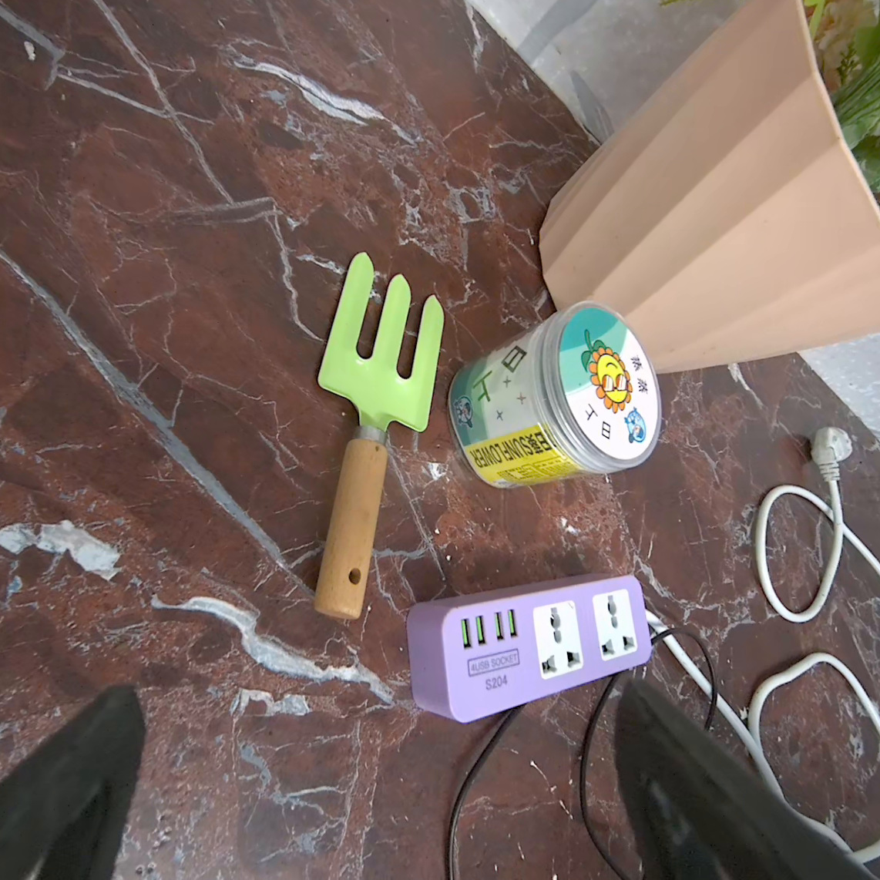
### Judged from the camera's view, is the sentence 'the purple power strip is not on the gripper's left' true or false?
True

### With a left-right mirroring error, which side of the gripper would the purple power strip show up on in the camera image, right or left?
Left

